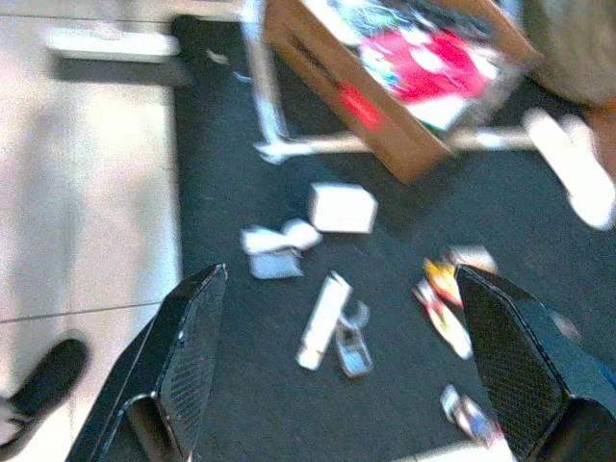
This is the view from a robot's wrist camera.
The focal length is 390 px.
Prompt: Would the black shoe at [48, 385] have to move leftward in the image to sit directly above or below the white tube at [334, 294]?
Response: No

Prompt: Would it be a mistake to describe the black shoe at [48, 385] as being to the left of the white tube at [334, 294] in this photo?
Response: No

